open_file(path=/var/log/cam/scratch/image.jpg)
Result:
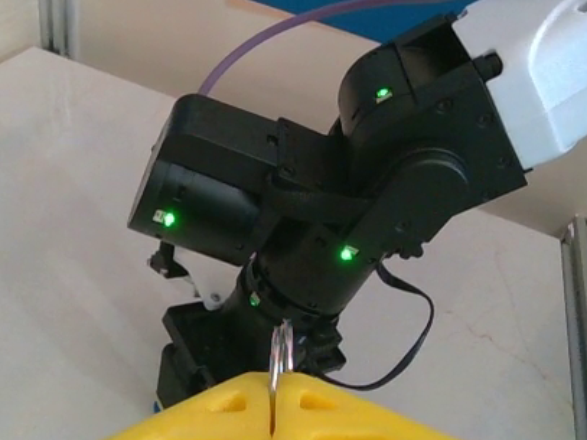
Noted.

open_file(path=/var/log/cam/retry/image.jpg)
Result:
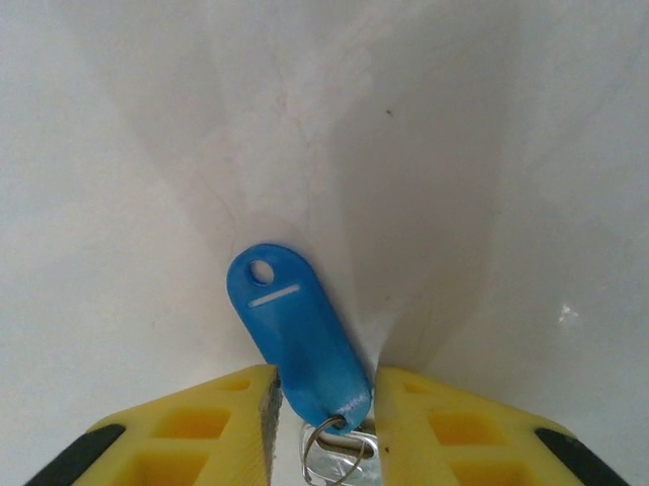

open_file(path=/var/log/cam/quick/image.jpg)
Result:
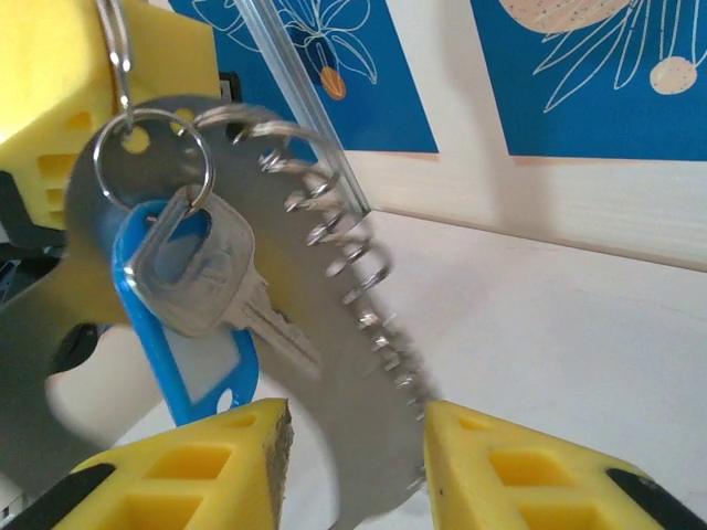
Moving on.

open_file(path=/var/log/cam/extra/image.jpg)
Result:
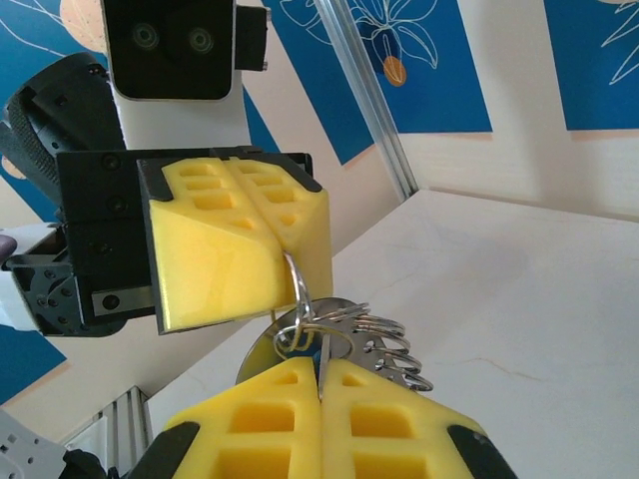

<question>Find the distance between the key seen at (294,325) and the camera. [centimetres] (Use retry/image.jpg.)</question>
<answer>Roughly 8.8 cm.</answer>
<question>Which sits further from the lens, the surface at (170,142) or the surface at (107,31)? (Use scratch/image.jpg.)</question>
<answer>That would be the surface at (107,31).</answer>
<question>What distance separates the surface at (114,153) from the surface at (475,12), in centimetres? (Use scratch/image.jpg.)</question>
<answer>About 45.0 cm, straight-line.</answer>
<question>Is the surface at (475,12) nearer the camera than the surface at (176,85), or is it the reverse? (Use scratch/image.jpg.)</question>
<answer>The nearer one is the surface at (475,12).</answer>
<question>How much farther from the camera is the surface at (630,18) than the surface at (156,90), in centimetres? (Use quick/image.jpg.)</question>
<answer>Estimated 30.8 cm.</answer>
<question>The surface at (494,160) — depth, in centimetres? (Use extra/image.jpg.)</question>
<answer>Estimated at 68.7 cm.</answer>
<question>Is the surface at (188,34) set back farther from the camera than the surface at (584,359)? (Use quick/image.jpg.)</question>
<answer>No</answer>
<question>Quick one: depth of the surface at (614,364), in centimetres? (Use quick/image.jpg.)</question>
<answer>Depth: 43.6 cm.</answer>
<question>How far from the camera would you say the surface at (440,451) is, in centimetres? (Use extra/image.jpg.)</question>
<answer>About 5.7 cm from the camera.</answer>
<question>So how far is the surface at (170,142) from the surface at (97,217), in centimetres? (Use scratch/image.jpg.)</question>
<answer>Close to 31.5 cm.</answer>
